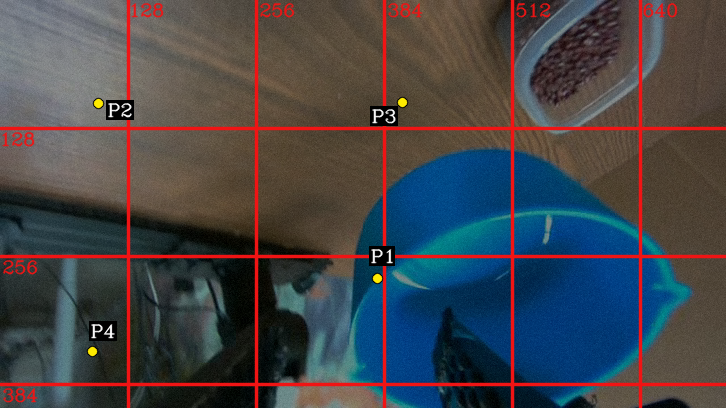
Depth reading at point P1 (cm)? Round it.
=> 9
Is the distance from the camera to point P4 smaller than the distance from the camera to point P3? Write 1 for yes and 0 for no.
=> 0
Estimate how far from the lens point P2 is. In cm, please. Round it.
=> 27
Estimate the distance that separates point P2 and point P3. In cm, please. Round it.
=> 26
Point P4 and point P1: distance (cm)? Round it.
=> 218
